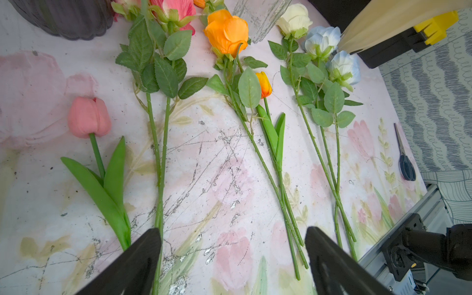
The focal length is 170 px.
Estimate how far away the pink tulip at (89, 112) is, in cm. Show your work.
Physical size ~ 3.7 cm
Edges: (89, 97), (89, 133)
Apparent size = 133 - 97 = 36 px
Depth = focal length * physical size / apparent size = 170 * 3.7 / 36 = 17.5 cm
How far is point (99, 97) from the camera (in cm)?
21.2
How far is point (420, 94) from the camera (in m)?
0.56
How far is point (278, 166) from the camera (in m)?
0.29
